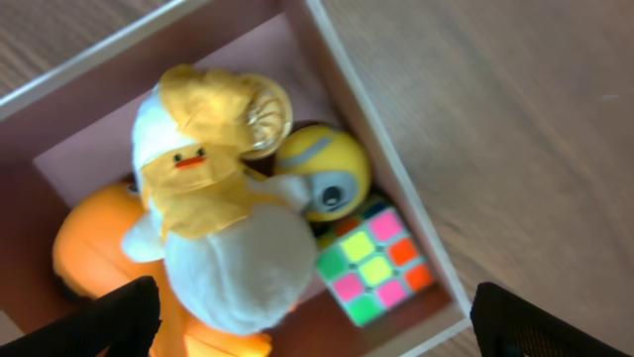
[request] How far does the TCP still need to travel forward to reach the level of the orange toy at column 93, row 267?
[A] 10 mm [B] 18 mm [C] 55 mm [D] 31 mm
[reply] [C]
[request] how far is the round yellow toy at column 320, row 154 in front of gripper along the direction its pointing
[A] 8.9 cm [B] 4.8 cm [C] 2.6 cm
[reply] [A]
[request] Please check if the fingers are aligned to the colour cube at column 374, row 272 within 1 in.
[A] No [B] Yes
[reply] [A]
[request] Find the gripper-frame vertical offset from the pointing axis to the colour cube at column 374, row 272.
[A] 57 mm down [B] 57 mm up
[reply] [A]
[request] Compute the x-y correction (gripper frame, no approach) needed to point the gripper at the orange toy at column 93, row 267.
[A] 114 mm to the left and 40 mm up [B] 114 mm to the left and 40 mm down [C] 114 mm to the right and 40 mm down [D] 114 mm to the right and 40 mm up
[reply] [B]
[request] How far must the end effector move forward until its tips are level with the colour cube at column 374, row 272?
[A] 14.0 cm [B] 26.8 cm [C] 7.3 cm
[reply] [C]
